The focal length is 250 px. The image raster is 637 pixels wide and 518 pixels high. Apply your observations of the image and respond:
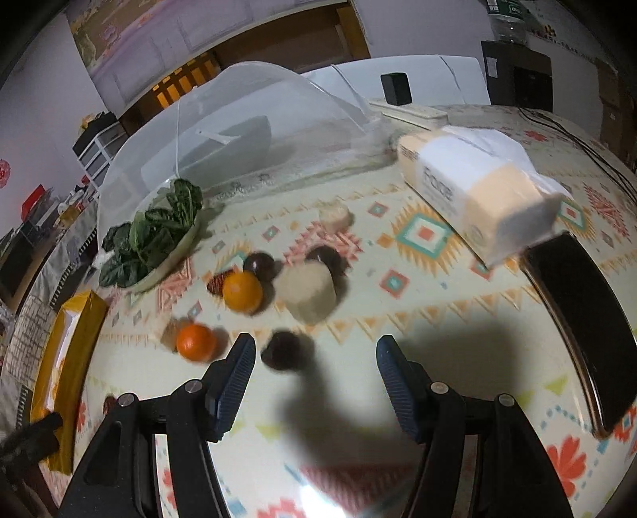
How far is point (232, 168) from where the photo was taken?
30.9 cm

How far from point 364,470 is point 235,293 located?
0.15 m

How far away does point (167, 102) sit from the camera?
1.06m

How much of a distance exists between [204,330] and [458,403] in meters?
0.17

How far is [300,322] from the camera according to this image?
173 mm

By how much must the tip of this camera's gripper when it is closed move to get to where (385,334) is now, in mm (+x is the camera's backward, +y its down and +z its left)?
(-20, 1, -44)

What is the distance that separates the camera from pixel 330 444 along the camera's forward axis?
11.6 cm

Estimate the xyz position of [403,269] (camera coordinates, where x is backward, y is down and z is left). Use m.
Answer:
(-0.175, -0.004, -0.066)

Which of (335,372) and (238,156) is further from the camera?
(238,156)

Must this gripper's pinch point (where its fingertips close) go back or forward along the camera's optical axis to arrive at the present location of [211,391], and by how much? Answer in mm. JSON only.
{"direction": "back", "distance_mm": 58}

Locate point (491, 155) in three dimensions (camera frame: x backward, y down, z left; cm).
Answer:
(-13.0, -8.9, -13.2)

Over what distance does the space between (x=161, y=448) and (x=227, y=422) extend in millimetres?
148

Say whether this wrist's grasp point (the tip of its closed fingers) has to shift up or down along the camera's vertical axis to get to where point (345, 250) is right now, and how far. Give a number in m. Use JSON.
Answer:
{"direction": "up", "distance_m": 0.057}

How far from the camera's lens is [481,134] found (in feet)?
0.53

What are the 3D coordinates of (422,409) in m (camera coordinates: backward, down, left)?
(-0.064, 0.043, -0.034)

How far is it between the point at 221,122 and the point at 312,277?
309mm

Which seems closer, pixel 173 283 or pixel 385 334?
pixel 385 334

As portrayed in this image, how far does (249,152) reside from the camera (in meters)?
0.30

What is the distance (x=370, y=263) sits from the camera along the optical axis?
190 millimetres

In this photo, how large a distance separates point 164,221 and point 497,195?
33.7cm

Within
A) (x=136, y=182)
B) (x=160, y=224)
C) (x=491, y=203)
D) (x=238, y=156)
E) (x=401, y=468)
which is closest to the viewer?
(x=401, y=468)

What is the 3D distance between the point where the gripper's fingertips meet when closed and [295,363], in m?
0.03

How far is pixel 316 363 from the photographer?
0.498 ft

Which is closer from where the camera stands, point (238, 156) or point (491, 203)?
point (491, 203)

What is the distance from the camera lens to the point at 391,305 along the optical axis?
0.16m

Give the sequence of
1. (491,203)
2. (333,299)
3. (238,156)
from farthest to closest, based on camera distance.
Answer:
(238,156), (333,299), (491,203)

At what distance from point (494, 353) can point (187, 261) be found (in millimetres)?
327
